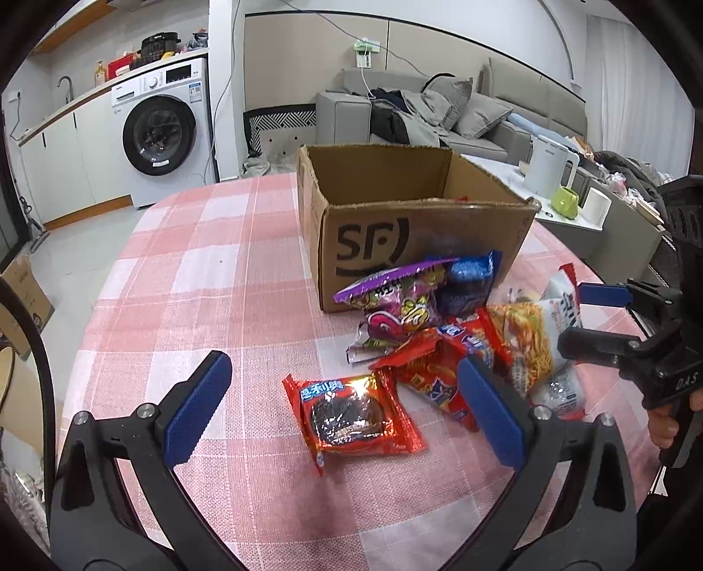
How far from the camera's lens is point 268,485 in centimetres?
17.2

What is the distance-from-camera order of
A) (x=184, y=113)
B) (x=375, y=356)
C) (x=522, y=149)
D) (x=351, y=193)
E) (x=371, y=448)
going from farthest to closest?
(x=522, y=149)
(x=184, y=113)
(x=351, y=193)
(x=375, y=356)
(x=371, y=448)

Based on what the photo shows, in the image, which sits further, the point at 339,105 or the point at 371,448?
the point at 339,105

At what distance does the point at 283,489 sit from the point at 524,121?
133.43 inches

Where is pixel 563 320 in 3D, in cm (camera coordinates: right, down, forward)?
(21.0, 4.3, 19.3)

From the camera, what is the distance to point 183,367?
251 millimetres

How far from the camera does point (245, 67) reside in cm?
200.5

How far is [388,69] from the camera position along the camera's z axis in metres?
2.227

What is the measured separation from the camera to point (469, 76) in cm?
229.4

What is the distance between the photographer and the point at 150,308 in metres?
0.308

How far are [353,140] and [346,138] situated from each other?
58mm

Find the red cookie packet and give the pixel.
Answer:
(352, 417)

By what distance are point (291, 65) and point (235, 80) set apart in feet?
2.352

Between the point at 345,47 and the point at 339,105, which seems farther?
the point at 345,47

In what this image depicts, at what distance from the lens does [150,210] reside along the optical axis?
0.525 m

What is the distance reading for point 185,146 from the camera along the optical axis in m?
1.693

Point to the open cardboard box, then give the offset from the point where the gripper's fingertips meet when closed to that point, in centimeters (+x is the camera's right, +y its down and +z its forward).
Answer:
[396,220], offset (5.0, -8.8, 12.5)

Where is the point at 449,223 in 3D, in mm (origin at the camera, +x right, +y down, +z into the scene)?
(112, -55, 269)

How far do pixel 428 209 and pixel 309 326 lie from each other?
0.603 feet
